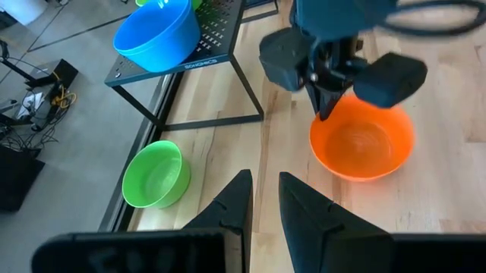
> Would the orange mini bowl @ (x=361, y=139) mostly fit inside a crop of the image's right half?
yes
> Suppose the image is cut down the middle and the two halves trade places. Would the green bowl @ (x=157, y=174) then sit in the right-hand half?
yes
